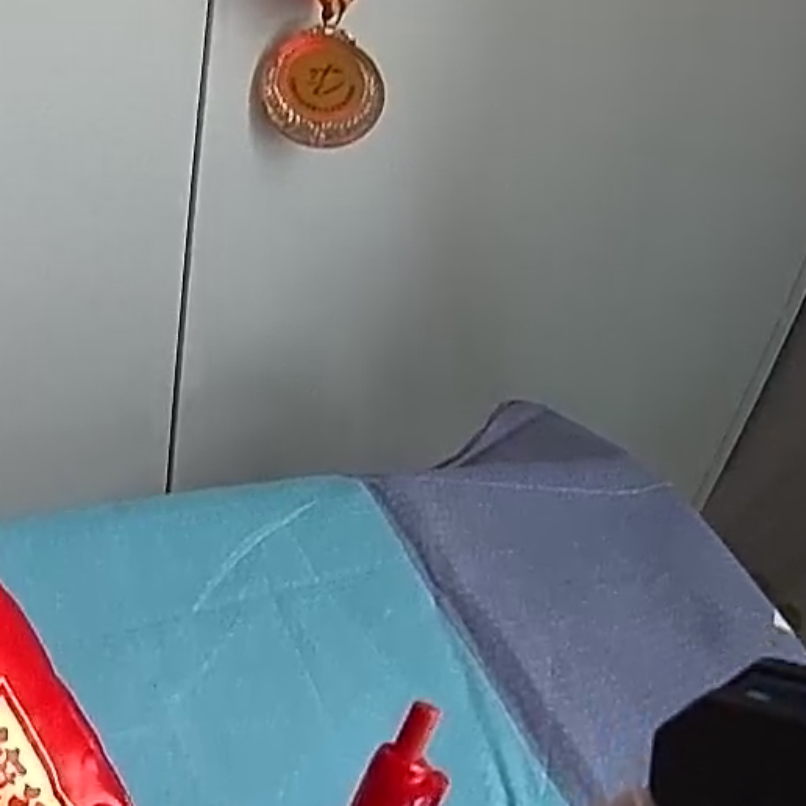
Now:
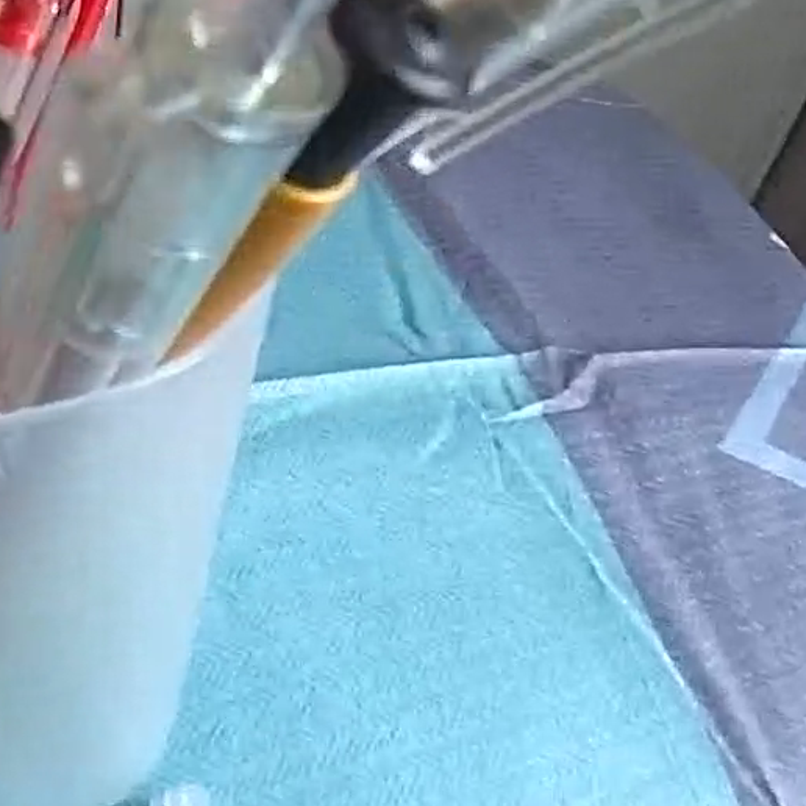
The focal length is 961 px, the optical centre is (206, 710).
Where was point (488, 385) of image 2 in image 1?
out of view
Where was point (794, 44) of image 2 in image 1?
[769, 303]
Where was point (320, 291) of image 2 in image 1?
hidden
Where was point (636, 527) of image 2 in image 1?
out of view
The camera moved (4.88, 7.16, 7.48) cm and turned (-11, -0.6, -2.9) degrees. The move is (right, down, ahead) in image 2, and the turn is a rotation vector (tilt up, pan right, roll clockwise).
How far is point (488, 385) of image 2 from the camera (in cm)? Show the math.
Same point in image 1: out of view, so can't triangulate
Depth ≈ 19.9 cm
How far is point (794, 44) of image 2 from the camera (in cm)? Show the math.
Same point in image 1: (769, 303)
Lens distortion: too large to triangulate
Depth ≈ 47.9 cm
